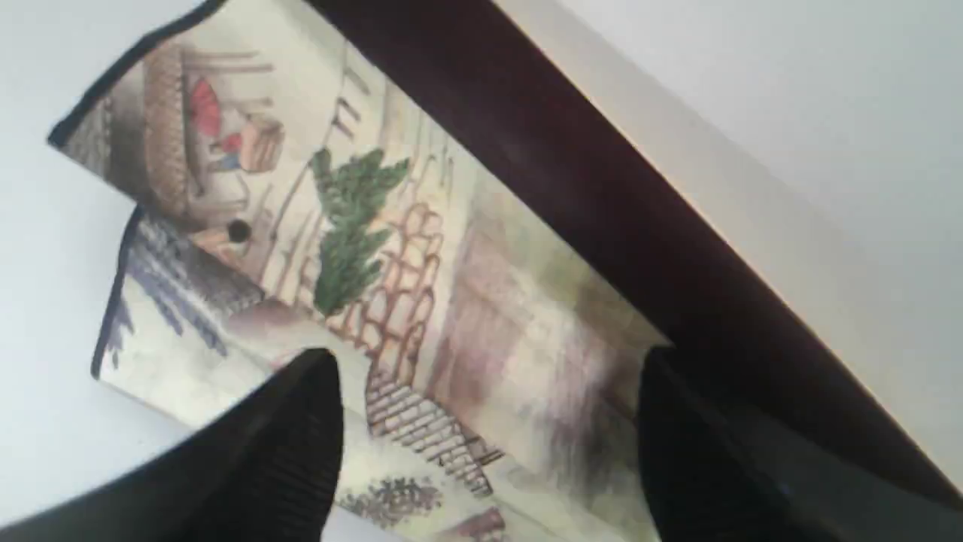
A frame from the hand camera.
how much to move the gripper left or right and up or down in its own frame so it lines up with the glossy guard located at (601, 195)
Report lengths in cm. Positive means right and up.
(2.0, 3.4)

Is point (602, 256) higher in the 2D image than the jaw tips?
yes

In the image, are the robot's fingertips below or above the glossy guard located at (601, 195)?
below

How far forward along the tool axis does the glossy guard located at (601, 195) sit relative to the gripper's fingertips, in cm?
1.4

